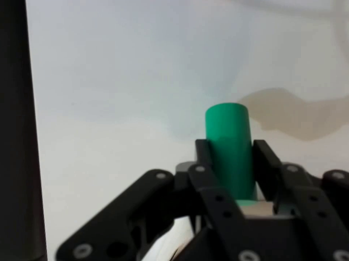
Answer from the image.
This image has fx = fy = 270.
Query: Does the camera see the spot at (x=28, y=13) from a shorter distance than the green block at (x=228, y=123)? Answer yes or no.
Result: Yes
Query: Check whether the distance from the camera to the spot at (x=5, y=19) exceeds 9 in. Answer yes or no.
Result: No
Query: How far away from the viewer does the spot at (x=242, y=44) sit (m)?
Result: 0.177 m
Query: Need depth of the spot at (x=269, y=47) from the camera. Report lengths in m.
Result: 0.184 m
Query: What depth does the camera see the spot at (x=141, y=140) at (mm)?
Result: 205 mm
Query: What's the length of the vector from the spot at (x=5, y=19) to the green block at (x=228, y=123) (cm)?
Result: 13.2 cm
